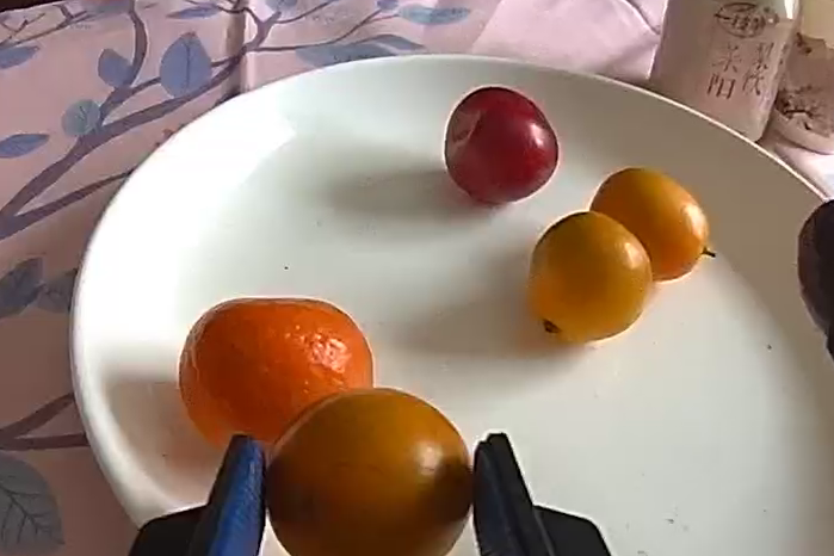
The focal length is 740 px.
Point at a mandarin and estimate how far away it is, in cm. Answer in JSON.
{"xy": [272, 364], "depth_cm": 15.3}
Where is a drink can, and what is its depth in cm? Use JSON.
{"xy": [729, 34], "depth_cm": 28.4}
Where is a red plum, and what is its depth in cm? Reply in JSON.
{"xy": [501, 146], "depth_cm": 24.1}
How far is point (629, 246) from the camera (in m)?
0.198
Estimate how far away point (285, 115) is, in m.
0.262
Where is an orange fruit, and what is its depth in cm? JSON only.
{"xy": [371, 487], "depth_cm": 10.8}
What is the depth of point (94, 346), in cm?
16.7
